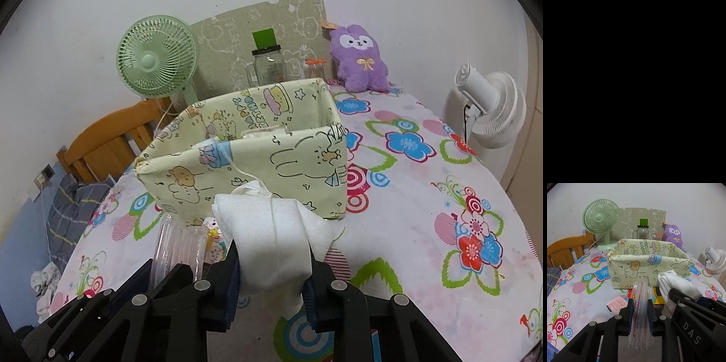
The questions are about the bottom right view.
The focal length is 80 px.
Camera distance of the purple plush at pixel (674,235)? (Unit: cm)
approx. 50 cm
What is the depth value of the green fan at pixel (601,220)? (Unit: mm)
approx. 347 mm
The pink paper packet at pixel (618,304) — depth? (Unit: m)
approx. 0.18 m
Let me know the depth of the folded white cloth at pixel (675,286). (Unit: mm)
approx. 114 mm
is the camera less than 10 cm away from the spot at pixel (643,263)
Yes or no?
no
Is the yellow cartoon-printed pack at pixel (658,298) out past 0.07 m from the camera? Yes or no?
yes
